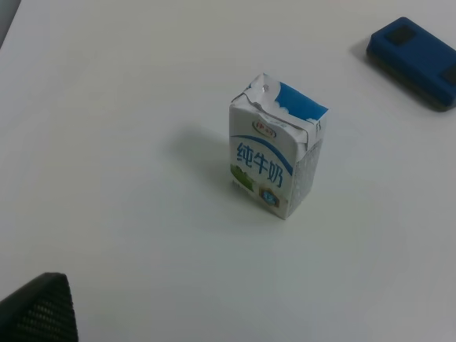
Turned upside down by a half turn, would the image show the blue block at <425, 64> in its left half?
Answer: yes
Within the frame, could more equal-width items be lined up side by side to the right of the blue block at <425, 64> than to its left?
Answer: no
